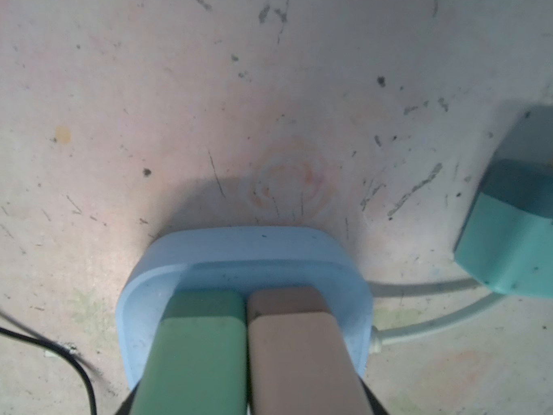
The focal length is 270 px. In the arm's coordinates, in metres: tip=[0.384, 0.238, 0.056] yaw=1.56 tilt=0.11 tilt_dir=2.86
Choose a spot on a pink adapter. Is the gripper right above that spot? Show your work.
Pink adapter: pixel (296, 362)
Where the gripper would land: (242, 295)
Gap right in the image ≈ 0.013 m
Gap up in the image ≈ 0.025 m, ignoring height (the point only appears below the landing spot because of the viewpoint)
Image right, in the arm's axes = (cos(yaw), sin(yaw)) = (cos(1.56), sin(1.56)) = (0.011, 1.000)
Image up, in the arm's axes = (-sin(yaw), cos(yaw)) = (-1.000, 0.011)
Move = gap right × image right + gap up × image up = 0.013 × (0.011, 1.000) + 0.025 × (-1.000, 0.011) = (-0.025, 0.013) m
Target = tip + move = (0.384, 0.238) + (-0.025, 0.013) = (0.359, 0.251) m
Distance to move = √((-0.025)² + 0.013²) = 0.028 m
Lined up (within 0.02 m)? 0.028 ≥ 0.02, so no
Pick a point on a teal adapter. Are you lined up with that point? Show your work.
Teal adapter: pixel (540, 223)
Where the gripper would land: (242, 295)
Gap right in the image ≈ 0.104 m
Gap up in the image ≈ 0.046 m
Image right, in the arm's axes = (cos(yaw), sin(yaw)) = (cos(1.56), sin(1.56)) = (0.011, 1.000)
Image up, in the arm's axes = (-sin(yaw), cos(yaw)) = (-1.000, 0.011)
Move = gap right × image right + gap up × image up = 0.104 × (0.011, 1.000) + 0.046 × (-1.000, 0.011) = (-0.045, 0.105) m
Target = tip + move = (0.384, 0.238) + (-0.045, 0.105) = (0.339, 0.343) m
Distance to move = √((-0.045)² + 0.105²) = 0.114 m
Lined up (within 0.02 m)? 0.114 ≥ 0.02, so no
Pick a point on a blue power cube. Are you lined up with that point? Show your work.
Blue power cube: pixel (140, 299)
Where the gripper would land: (242, 295)
Gap right in the image ≈ -0.035 m
Gap up in the image ≈ 0.023 m
Image right, in the arm's axes = (cos(yaw), sin(yaw)) = (cos(1.56), sin(1.56)) = (0.011, 1.000)
Image up, in the arm's axes = (-sin(yaw), cos(yaw)) = (-1.000, 0.011)
Move = gap right × image right + gap up × image up = -0.035 × (0.011, 1.000) + 0.023 × (-1.000, 0.011) = (-0.023, -0.035) m
Target = tip + move = (0.384, 0.238) + (-0.023, -0.035) = (0.361, 0.203) m
Distance to move = √((-0.023)² + (-0.035)²) = 0.042 m
Lined up (within 0.02 m)? 0.042 ≥ 0.02, so no
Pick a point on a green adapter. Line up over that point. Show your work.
Green adapter: pixel (539, 246)
Where the gripper would land: (242, 295)
Gap right in the image ≈ 0.107 m
Gap up in the image ≈ 0.038 m
Image right, in the arm's axes = (cos(yaw), sin(yaw)) = (cos(1.56), sin(1.56)) = (0.011, 1.000)
Image up, in the arm's axes = (-sin(yaw), cos(yaw)) = (-1.000, 0.011)
Move = gap right × image right + gap up × image up = 0.107 × (0.011, 1.000) + 0.038 × (-1.000, 0.011) = (-0.037, 0.107) m
Target = tip + move = (0.384, 0.238) + (-0.037, 0.107) = (0.347, 0.345) m
Distance to move = √((-0.037)² + 0.107²) = 0.113 m
Lined up before the move (within 0.02 m)? 0.113 ≥ 0.02, so no
